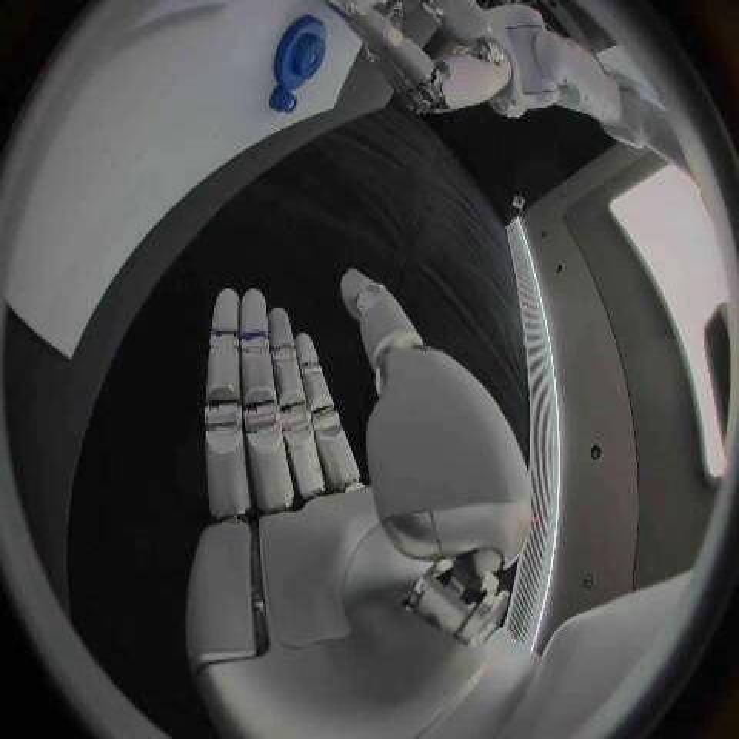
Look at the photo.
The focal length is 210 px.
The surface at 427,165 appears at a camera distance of 1.47 m.
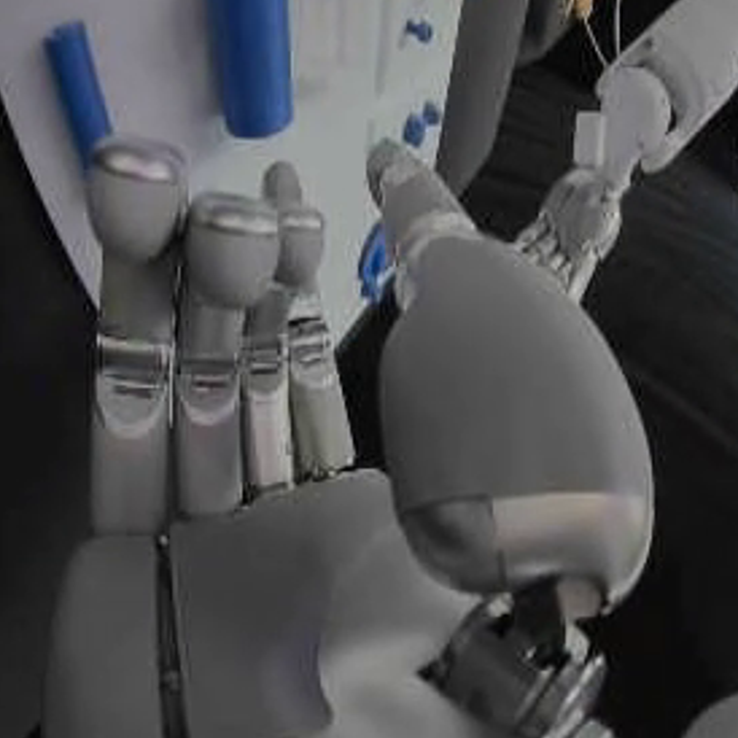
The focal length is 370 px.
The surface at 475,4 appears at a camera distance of 0.31 m.
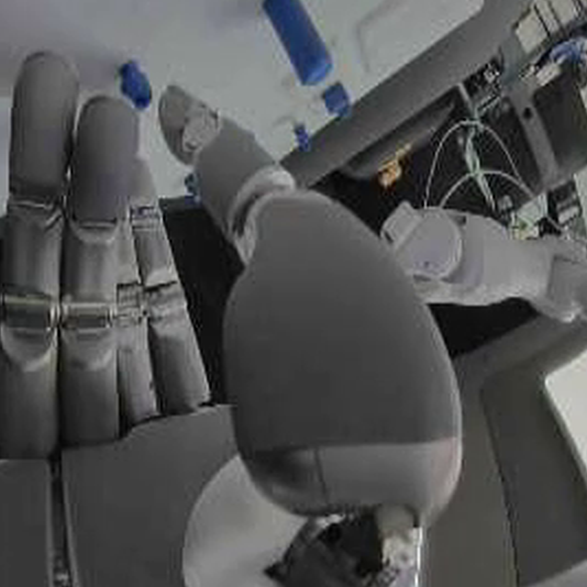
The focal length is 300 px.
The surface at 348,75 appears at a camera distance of 0.26 m.
